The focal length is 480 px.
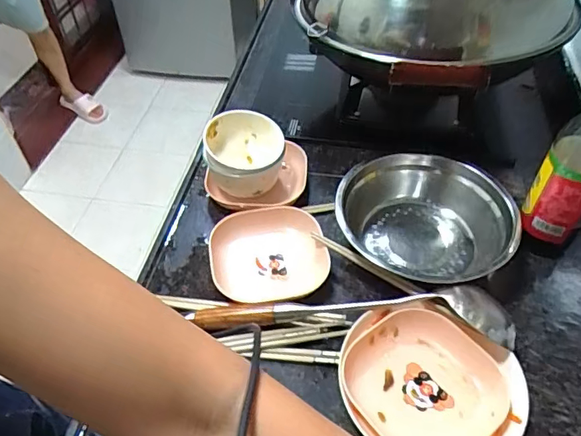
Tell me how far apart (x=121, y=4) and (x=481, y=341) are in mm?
2138

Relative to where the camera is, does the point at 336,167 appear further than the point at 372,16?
Yes

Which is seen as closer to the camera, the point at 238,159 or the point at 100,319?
the point at 100,319

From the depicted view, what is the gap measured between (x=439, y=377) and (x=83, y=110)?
6.388 feet

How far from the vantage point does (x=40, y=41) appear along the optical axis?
6.233 ft

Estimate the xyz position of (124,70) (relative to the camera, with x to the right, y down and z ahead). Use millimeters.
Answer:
(-766, -681, 2218)

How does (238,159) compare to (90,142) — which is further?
(90,142)

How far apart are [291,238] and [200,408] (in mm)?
381

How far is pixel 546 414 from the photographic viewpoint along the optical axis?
482 mm

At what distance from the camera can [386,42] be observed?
63.4 centimetres

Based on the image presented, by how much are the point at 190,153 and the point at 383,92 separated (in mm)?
1152

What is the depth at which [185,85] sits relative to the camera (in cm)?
207.4

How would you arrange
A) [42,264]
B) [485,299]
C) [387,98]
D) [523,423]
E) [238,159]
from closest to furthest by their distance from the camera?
1. [42,264]
2. [523,423]
3. [485,299]
4. [238,159]
5. [387,98]

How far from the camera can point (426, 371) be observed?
0.500 metres

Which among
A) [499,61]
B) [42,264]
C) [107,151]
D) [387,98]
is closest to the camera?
[42,264]

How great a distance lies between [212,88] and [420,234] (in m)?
1.620

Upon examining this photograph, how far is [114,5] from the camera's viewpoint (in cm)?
212.3

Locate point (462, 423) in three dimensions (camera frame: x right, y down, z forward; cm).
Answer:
(16.4, 19.5, 46.3)

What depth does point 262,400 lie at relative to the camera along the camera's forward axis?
25.9 centimetres

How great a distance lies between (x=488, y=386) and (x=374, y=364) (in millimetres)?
111

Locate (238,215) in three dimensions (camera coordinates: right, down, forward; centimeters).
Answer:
(-6.8, -0.4, 63.1)

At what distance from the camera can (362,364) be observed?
1.631ft

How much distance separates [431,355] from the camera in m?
0.509
